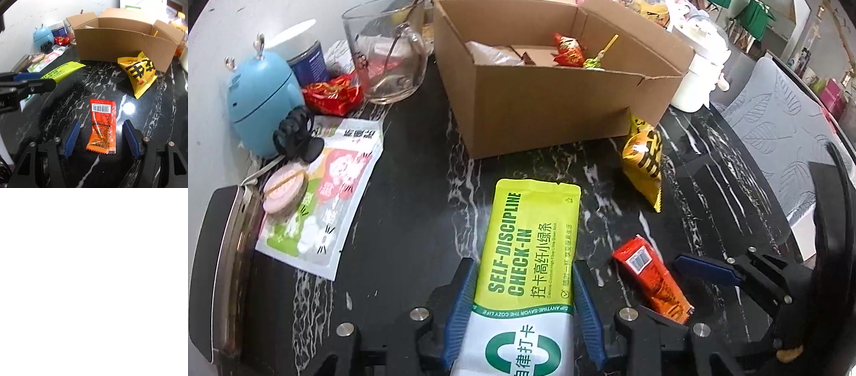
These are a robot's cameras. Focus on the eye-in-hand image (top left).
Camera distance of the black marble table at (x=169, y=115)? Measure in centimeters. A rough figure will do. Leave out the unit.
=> 12
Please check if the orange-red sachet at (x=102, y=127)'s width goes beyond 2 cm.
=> yes
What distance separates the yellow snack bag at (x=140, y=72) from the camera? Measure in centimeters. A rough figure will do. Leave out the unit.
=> 13
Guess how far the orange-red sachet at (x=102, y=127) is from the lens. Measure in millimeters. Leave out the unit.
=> 118
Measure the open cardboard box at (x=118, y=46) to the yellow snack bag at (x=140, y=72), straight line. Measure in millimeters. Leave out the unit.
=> 77
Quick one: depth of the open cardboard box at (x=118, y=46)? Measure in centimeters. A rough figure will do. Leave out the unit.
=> 16
